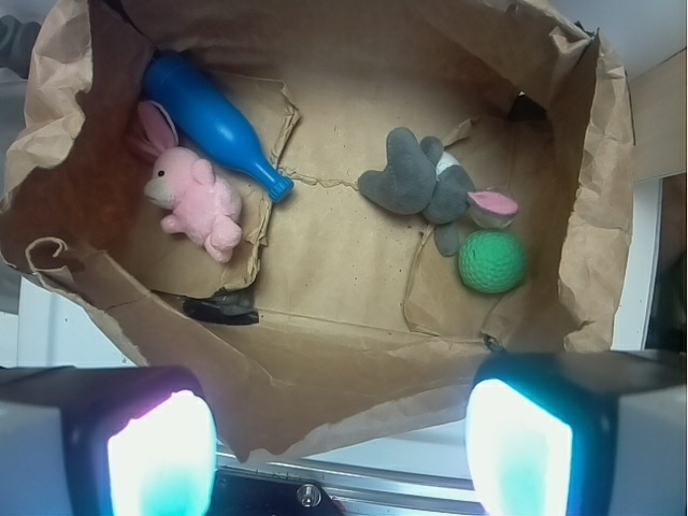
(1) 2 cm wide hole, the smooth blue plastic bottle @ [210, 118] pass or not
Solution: nope
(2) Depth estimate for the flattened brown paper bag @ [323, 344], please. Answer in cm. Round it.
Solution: approx. 23 cm
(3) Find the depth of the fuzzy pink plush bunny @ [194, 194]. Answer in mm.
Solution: approx. 216 mm
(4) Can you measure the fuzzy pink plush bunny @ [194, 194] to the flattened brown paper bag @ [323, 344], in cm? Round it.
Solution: approx. 12 cm
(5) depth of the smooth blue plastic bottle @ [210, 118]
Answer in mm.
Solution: approx. 219 mm
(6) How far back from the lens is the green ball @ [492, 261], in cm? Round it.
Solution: approx. 21 cm
